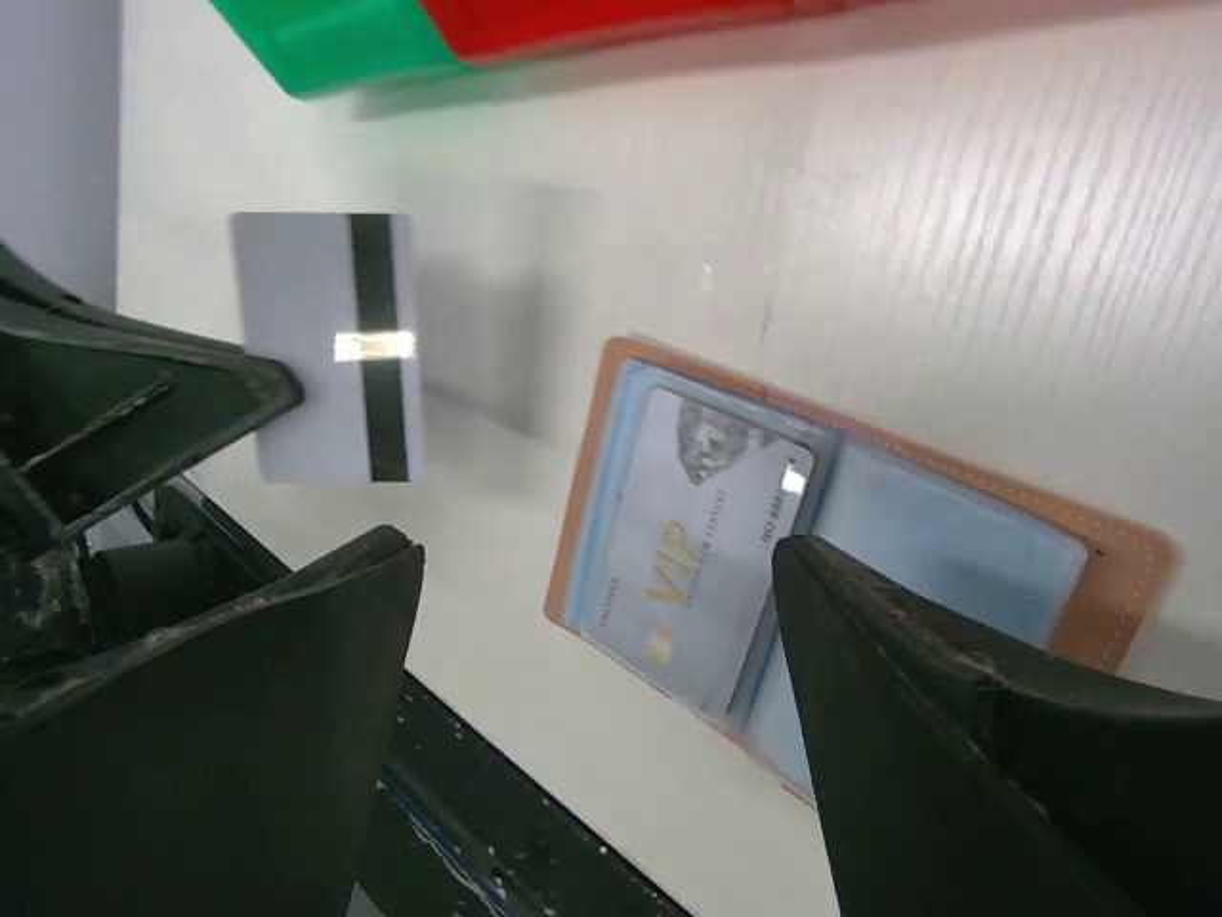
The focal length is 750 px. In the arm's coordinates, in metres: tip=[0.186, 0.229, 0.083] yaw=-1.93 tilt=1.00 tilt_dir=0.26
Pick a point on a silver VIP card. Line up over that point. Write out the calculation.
Silver VIP card: pixel (715, 482)
Going straight down, the gripper lands at: (773, 503)
Error right in the image ≈ -0.018 m
Error up in the image ≈ 0.004 m
Image right, in the arm's axes = (cos(yaw), sin(yaw)) = (cos(-1.93), sin(-1.93)) = (-0.352, -0.936)
Image up, in the arm's axes = (-sin(yaw), cos(yaw)) = (0.936, -0.352)
Move = error right × image right + error up × image up = -0.018 × (-0.352, -0.936) + 0.004 × (0.936, -0.352) = (0.010, 0.015) m
New position = tip + move = (0.186, 0.229) + (0.010, 0.015) = (0.196, 0.244) m
Distance to move = √(0.010² + 0.015²) = 0.018 m
Already lined up (within 0.02 m)? 0.018 < 0.02, so yes
